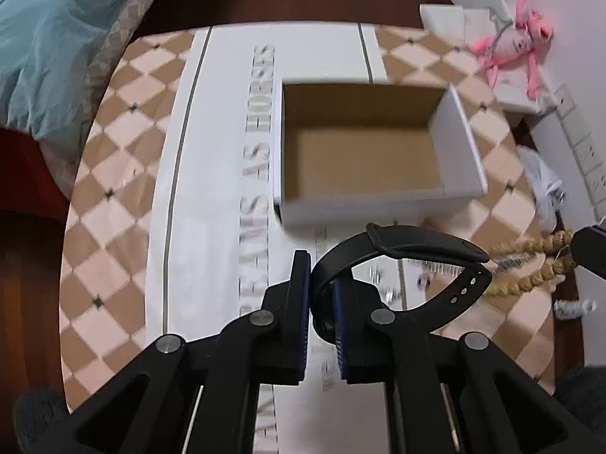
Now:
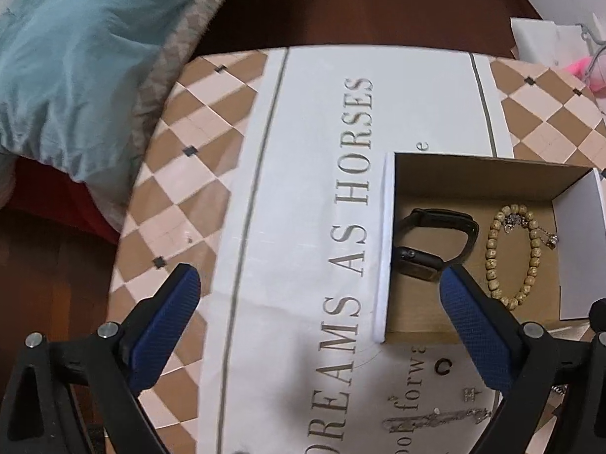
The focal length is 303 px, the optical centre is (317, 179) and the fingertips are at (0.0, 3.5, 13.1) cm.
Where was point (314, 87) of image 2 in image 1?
[230, 54]
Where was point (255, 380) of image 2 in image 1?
[190, 277]
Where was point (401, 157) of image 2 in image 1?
[288, 87]
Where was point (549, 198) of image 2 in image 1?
[423, 121]
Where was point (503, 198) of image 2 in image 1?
[383, 122]
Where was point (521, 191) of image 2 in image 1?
[397, 114]
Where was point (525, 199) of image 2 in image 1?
[402, 122]
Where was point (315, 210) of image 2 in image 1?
[230, 138]
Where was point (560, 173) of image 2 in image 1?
[424, 94]
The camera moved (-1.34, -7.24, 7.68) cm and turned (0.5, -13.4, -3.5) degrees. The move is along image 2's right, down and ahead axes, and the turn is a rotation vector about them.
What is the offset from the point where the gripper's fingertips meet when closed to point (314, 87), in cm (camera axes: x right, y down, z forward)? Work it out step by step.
In image 1: (230, 54)
Lens distortion: too large to triangulate
Estimated depth ≈ 31.5 cm
Right of the camera ≈ -0.3 cm
Down from the camera ≈ -9.8 cm
Offset = (right, down, depth) - fingertips = (-0.3, -9.8, 31.5) - (0.0, 3.5, 13.1) = (-0.3, -13.3, 18.4) cm
If I closed now, would that point be between the fingertips? no
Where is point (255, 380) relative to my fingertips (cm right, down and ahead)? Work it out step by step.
In image 1: (190, 277)
Lens distortion: too large to triangulate
Estimated depth ≈ 20.0 cm
Right of the camera ≈ -5.0 cm
Down from the camera ≈ 16.1 cm
Offset = (right, down, depth) - fingertips = (-5.0, 16.1, 20.0) - (0.0, 3.5, 13.1) = (-5.0, 12.6, 6.9) cm
If I closed now, would that point be between the fingertips? no
